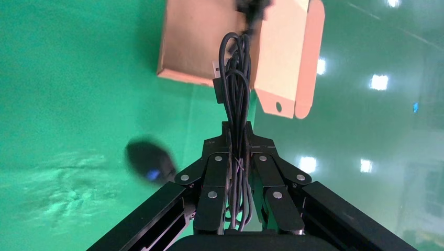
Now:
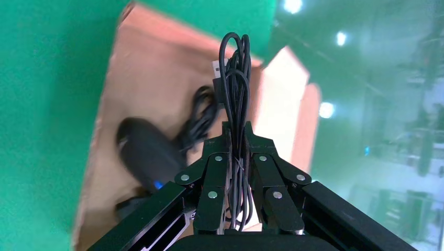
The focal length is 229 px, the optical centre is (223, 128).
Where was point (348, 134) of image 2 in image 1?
[359, 48]
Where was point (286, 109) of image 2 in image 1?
[293, 17]
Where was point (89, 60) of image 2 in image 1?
out of view
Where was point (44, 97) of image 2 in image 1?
out of view
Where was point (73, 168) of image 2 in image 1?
[153, 40]
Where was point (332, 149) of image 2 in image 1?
[342, 59]
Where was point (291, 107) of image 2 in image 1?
[298, 17]
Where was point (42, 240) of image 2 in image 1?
[141, 80]
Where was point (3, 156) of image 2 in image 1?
[121, 28]
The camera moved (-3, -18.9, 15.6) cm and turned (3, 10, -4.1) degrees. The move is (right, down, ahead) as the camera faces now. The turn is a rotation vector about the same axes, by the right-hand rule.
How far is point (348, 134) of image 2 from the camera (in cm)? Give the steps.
Same point in image 1: (359, 48)
Lens distortion: small
Corrected for the turn = (359, 48) rotated by (-3, -10, 4.1) degrees = (312, 75)
Disparity in y = 75 − 134 = -59 px
Pixels from centre = 75 − 128 = -53 px
Depth = (focal length × move down − pixels from centre × move ahead) / disparity = (229 × (-18.9) − (-53) × 15.6) / (-59) = (-4328.1 − (-826.8)) / (-59) = -3501.3 / (-59) = 59.3 cm
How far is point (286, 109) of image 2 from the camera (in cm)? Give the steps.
Same point in image 1: (293, 17)
Lens distortion: small
Corrected for the turn = (293, 17) rotated by (-3, -10, 4.1) degrees = (257, 39)
Disparity in y = 39 − 109 = -70 px
Pixels from centre = 39 − 128 = -89 px
Depth = (focal length × move down − pixels from centre × move ahead) / disparity = (229 × (-18.9) − (-89) × 15.6) / (-70) = (-4328.1 − (-1388.4)) / (-70) = -2939.7 / (-70) = 42.0 cm
